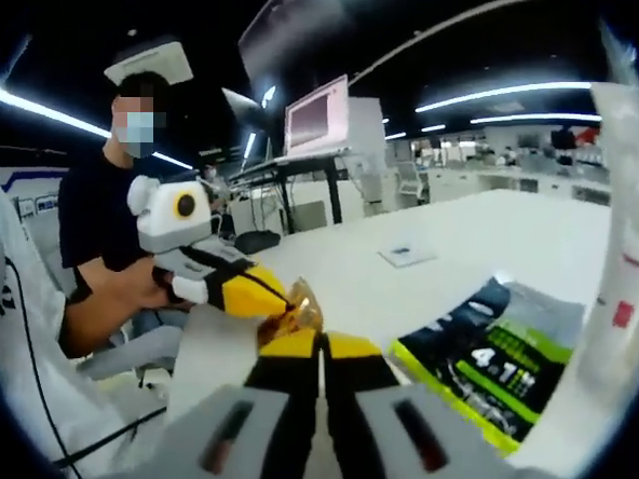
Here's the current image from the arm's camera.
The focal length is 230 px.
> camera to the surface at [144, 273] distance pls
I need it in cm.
The surface at [144, 273] sits about 18.5cm away.
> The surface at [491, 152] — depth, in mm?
3940mm, roughly.
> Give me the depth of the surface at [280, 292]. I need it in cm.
About 17.7cm.
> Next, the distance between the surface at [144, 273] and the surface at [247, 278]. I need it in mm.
I'd say 125mm.
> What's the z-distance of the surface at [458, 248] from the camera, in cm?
It's roughly 28.9cm from the lens.
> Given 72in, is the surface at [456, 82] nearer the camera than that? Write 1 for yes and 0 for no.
0
